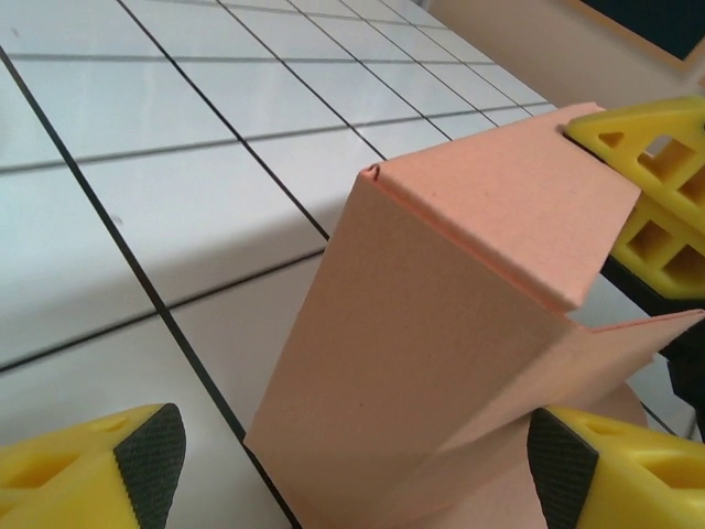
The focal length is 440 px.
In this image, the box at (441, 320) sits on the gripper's right.
